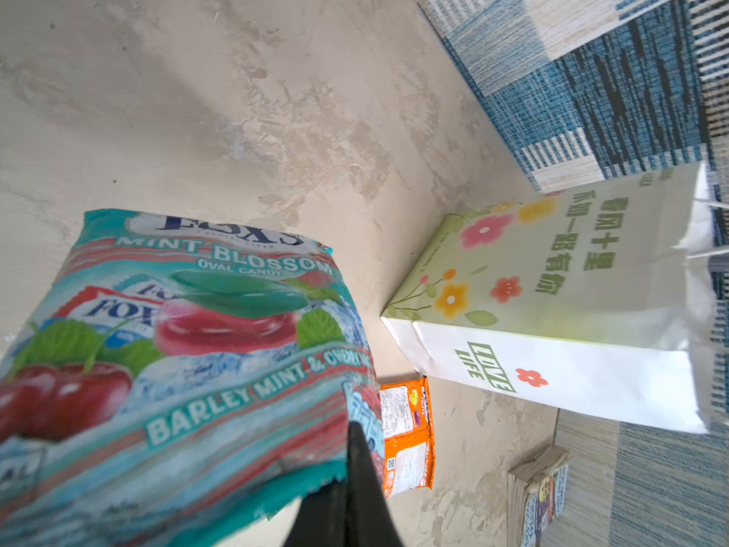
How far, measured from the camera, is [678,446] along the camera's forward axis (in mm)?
643

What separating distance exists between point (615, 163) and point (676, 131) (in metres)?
0.093

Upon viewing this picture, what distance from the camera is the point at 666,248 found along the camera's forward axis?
0.232m

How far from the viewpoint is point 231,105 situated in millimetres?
280

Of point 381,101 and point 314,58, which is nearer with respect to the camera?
point 314,58

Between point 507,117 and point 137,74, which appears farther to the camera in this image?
point 507,117

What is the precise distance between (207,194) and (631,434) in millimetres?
903

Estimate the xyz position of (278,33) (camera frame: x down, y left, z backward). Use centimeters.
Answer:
(-23.8, 9.2, -31.2)

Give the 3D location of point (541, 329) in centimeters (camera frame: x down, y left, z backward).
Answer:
(4.1, -14.0, -25.5)

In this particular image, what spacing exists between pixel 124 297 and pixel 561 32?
2.062ft

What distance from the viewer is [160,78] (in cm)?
24.3

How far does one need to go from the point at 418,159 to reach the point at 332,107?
152 mm

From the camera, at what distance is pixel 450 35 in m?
0.512

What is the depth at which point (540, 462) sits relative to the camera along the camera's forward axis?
0.656 metres

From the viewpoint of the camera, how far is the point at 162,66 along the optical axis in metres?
0.244

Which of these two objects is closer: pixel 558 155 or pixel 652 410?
pixel 652 410

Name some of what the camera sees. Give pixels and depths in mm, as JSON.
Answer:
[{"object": "blue-and-cream woven wall", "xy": [586, 94], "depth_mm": 533}, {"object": "tall white paper carrier bag", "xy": [586, 384], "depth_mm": 269}, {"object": "blue-covered magazine", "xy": [538, 497], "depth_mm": 618}, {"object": "mottled beige floor", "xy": [206, 119], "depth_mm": 266}, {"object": "flat orange packet", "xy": [406, 436], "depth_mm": 389}]

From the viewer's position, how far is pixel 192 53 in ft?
0.851
